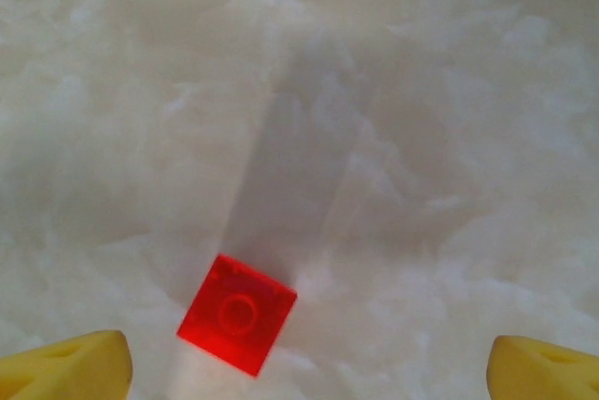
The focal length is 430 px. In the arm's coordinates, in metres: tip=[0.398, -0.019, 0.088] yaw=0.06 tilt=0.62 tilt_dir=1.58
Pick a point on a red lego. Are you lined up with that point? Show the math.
Red lego: at (237, 315)
Spot straight below the gripper: (301, 318)
Gap right in the image ≈ -0.023 m
Gap up in the image ≈ 0.003 m
Image right, in the arm's axes = (cos(yaw), sin(yaw)) = (cos(0.06), sin(0.06)) = (0.998, 0.060)
Image up, in the arm's axes = (-sin(yaw), cos(yaw)) = (-0.060, 0.998)
Move = gap right · image right + gap up · image up = -0.023 · (0.998, 0.060) + 0.003 · (-0.060, 0.998) = (-0.023, 0.002) m
Goal = tip + move = (0.398, -0.019) + (-0.023, 0.002) = (0.375, -0.017) m
Length of the move = √((-0.023)² + 0.002²) = 0.023 m
Lined up (within 0.02 m)? 0.023 ≥ 0.02, so no
